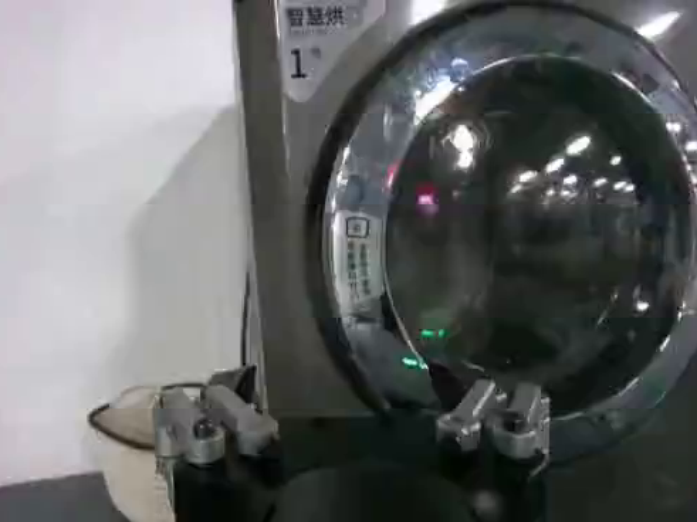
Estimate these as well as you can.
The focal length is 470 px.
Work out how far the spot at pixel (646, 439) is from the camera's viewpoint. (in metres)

Approx. 0.681 m

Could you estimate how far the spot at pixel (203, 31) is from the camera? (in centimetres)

Approx. 132.6 cm

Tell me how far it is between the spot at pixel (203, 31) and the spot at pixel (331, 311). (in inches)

Approx. 44.5 in

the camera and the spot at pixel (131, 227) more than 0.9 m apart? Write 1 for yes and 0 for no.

1

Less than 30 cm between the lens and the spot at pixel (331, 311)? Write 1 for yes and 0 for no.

0

